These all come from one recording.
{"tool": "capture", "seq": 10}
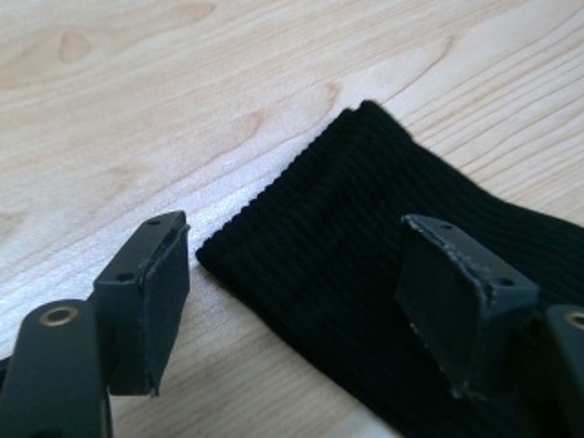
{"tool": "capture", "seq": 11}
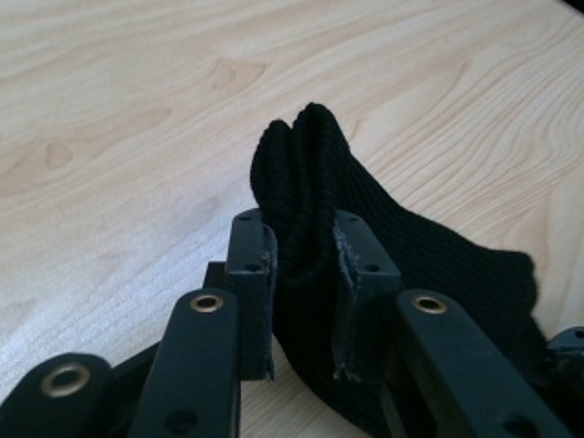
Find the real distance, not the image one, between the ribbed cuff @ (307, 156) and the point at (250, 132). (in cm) Roughly 8.5 cm.
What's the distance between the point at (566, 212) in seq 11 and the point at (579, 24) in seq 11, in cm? Roughly 21.9 cm.
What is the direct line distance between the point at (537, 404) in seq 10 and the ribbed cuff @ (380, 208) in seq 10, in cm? Roughly 6.0 cm.
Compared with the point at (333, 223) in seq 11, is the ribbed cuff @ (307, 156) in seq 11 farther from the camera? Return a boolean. True
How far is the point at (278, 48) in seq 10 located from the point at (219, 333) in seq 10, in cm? Roughly 11.2 cm.
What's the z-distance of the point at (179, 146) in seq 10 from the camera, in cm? Roughly 13.0 cm.
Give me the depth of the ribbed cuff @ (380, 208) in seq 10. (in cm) Roughly 11.4 cm.
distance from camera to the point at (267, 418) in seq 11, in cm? Roughly 13.7 cm.
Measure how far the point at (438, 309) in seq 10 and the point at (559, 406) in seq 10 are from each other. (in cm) Roughly 2.8 cm.
